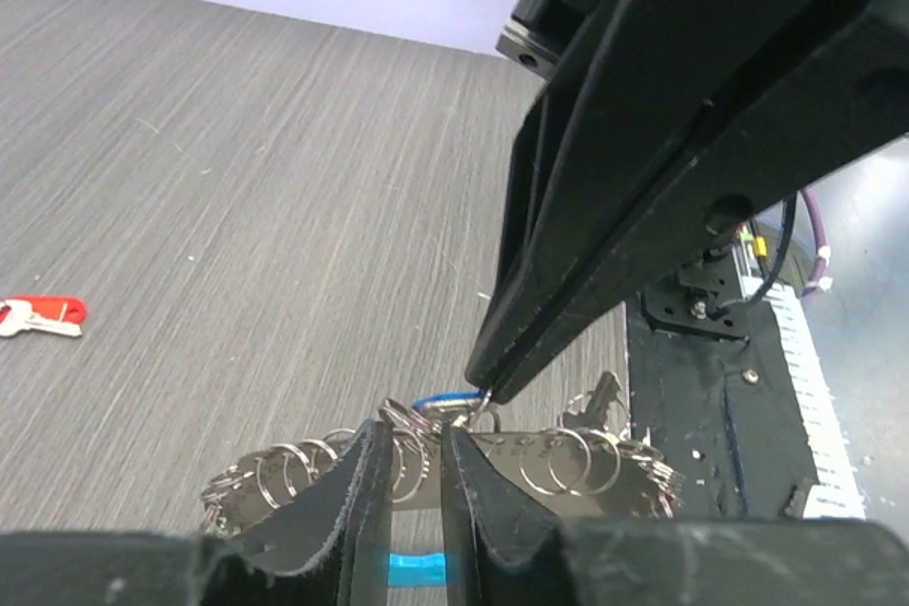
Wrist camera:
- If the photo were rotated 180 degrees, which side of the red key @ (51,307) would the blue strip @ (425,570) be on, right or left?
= left
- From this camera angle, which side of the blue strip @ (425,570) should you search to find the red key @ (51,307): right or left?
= left
